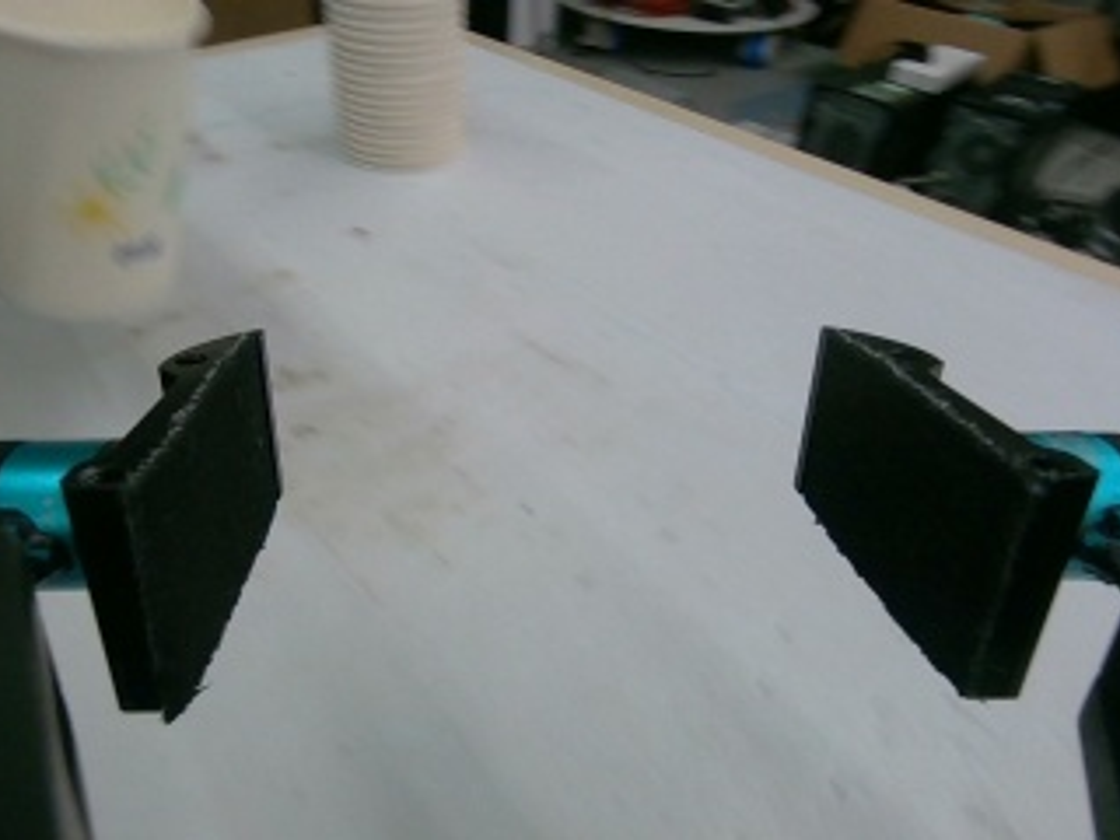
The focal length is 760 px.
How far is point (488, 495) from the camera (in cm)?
24.6
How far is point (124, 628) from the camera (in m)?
0.072
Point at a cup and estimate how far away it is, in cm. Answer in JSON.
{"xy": [393, 36], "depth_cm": 38.2}
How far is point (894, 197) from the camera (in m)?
0.433
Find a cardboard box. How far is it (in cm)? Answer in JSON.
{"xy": [1034, 36], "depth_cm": 194.9}
